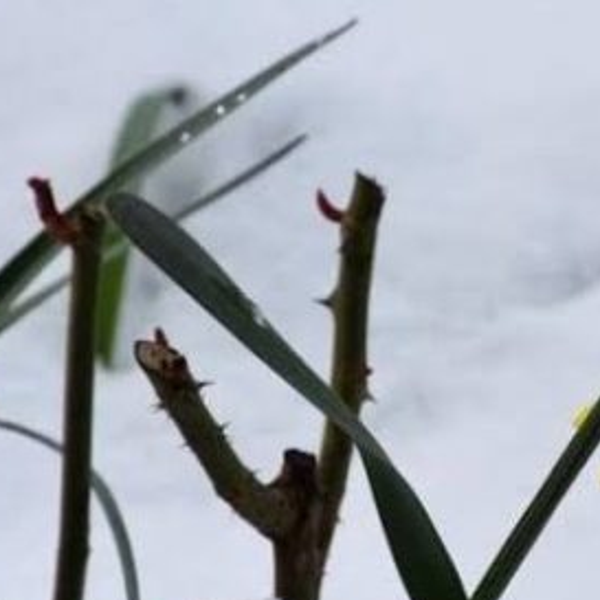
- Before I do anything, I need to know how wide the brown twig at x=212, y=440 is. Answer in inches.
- ~0.3 in
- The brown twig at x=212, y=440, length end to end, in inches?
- ~2.2 in
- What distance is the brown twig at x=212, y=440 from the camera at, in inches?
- ~27.5 in
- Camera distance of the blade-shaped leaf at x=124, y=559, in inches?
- ~33.5 in
